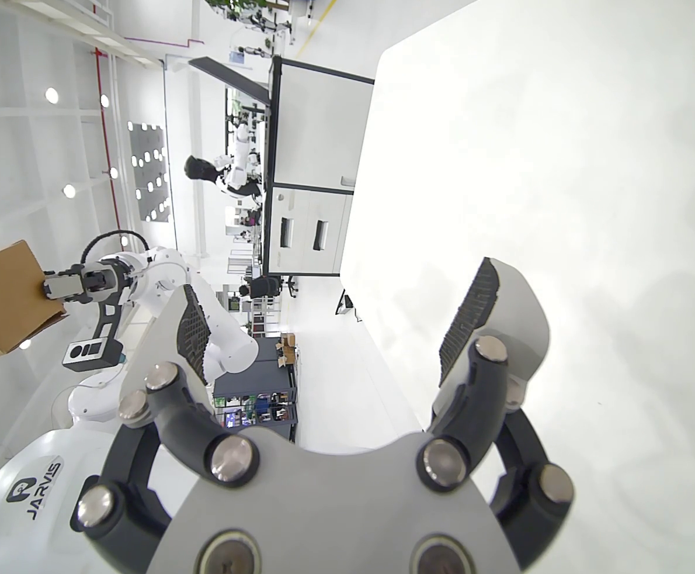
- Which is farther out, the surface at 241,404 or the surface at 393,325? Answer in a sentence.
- Between the surface at 393,325 and the surface at 241,404, the one that lies farther from the camera is the surface at 241,404.
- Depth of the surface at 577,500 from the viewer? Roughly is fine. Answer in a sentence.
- The surface at 577,500 appears at a camera distance of 23 cm.
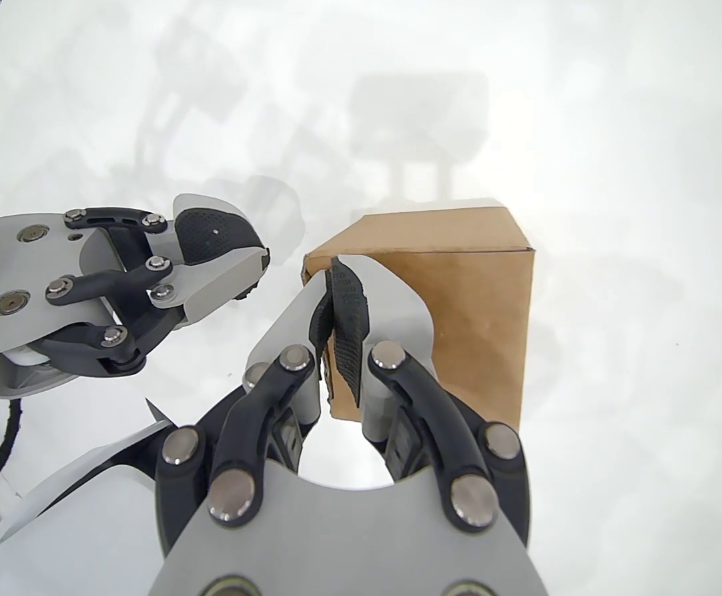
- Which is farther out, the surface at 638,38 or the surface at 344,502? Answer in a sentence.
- Between the surface at 344,502 and the surface at 638,38, the one that lies farther from the camera is the surface at 638,38.
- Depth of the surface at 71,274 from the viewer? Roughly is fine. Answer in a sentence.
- The surface at 71,274 appears at a camera distance of 12 cm.
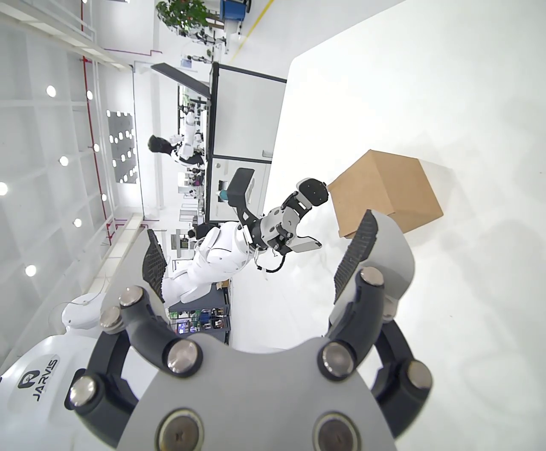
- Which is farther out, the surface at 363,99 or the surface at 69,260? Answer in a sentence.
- Between the surface at 69,260 and the surface at 363,99, the one that lies farther from the camera is the surface at 69,260.
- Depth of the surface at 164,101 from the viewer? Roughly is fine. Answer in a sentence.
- The surface at 164,101 appears at a camera distance of 565 cm.
